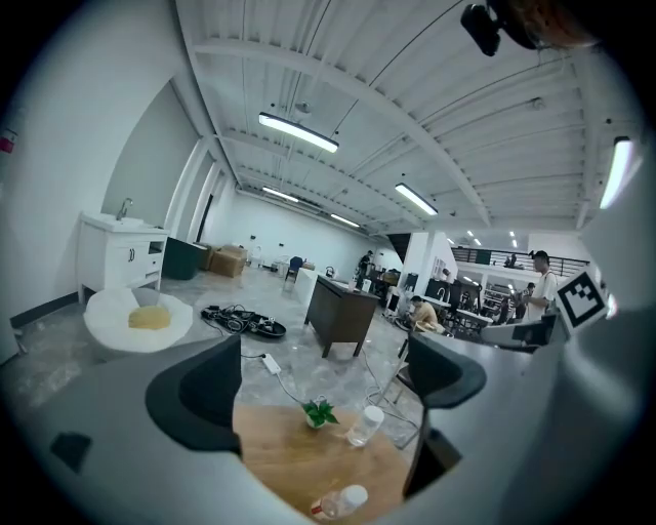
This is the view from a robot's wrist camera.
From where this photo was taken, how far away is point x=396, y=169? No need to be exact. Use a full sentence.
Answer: The distance from the camera to point x=396, y=169 is 2.40 m.
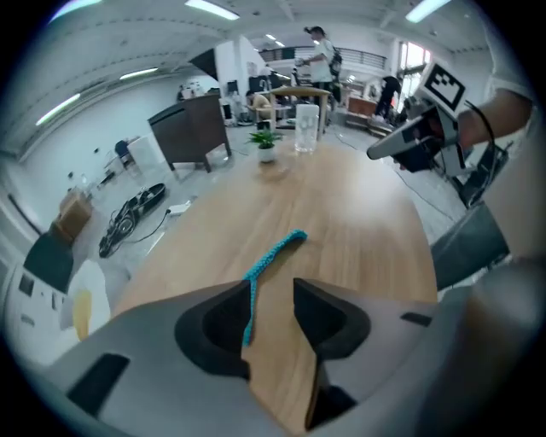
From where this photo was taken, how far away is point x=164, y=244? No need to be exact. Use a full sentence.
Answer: The distance from the camera to point x=164, y=244 is 0.19 m.
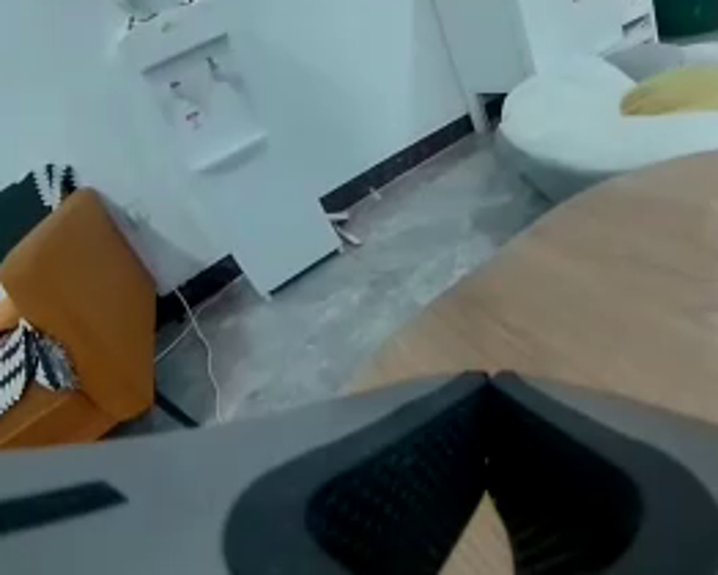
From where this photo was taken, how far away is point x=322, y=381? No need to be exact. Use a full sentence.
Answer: The distance from the camera to point x=322, y=381 is 0.97 m.
